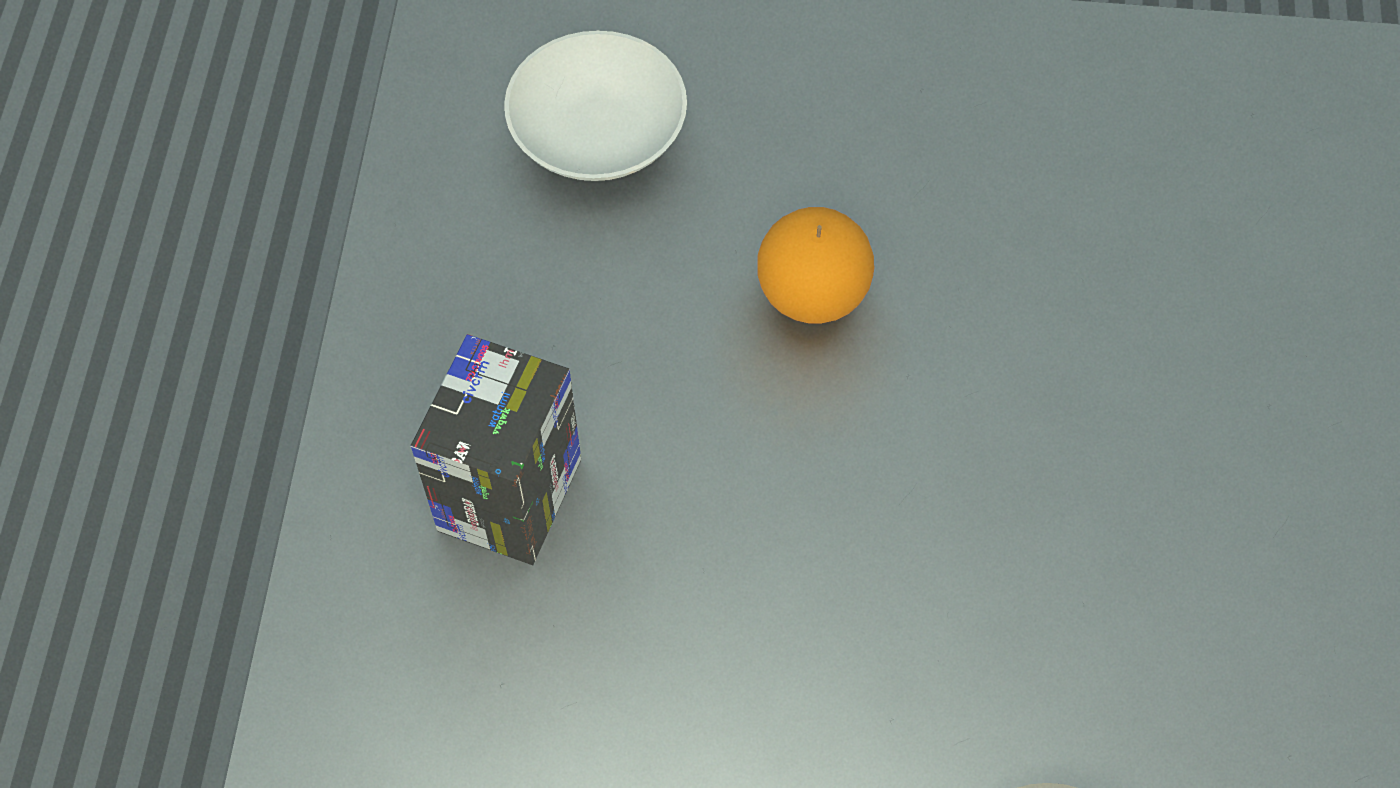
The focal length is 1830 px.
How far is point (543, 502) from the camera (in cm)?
108.1
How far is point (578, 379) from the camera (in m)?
1.168
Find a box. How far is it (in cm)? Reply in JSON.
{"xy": [498, 448], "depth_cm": 101.2}
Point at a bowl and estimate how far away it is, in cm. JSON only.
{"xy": [595, 105], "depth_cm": 126.5}
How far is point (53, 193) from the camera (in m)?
2.006
